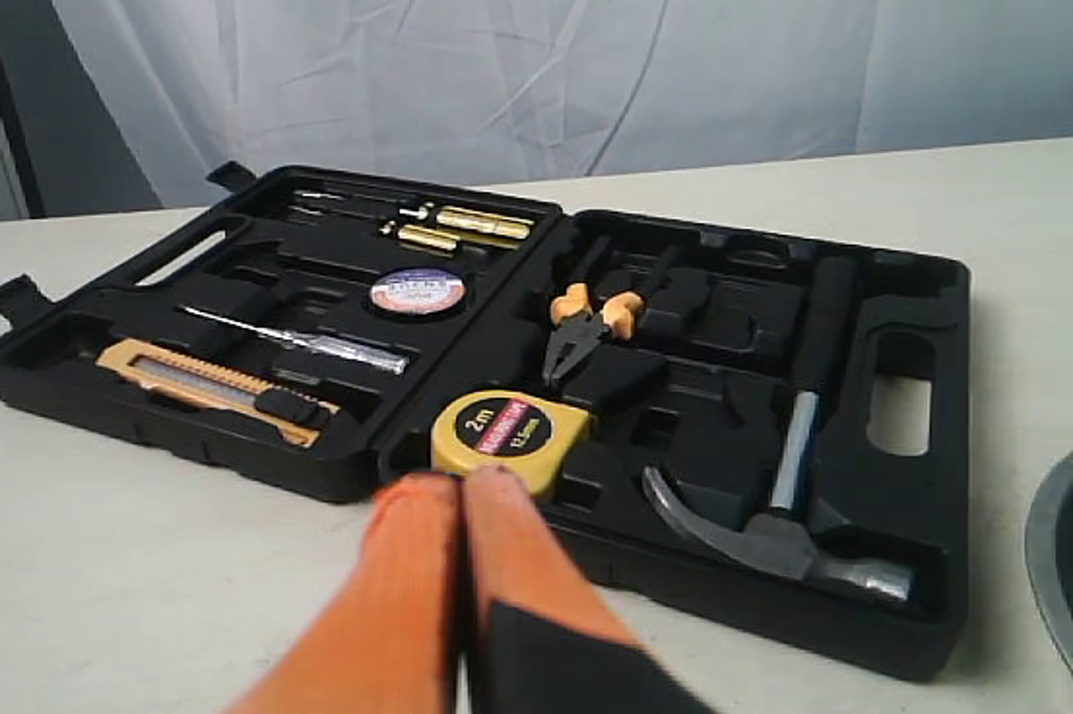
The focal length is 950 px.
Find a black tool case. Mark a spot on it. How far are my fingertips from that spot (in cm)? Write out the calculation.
Where the fingertips would meet: at (462, 543), depth ~ 12.0 cm
Black tool case: at (687, 398), depth ~ 43.0 cm
Ahead = object depth - fingertip depth = 43.0 - 12.0 = 31.0 cm
Right of the fingertips ~ 10.6 cm
Down from the fingertips ~ 1.8 cm
Distance = sqrt(ahead**2 + right**2 + down**2) = sqrt(31.0**2 + 10.6**2 + 1.8**2) = 32.8 cm
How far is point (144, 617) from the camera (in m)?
0.360
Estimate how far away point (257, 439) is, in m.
0.406
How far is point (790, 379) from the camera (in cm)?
44.1
